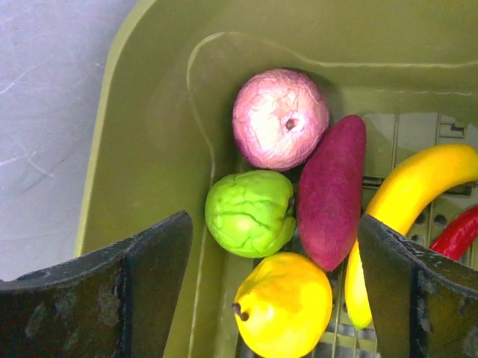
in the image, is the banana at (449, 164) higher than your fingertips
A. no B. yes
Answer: B
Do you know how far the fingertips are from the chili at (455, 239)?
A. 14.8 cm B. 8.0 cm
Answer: A
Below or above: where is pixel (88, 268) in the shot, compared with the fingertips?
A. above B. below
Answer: B
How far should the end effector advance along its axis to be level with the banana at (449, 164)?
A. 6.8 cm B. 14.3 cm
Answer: A
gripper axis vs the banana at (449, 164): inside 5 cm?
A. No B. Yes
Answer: A
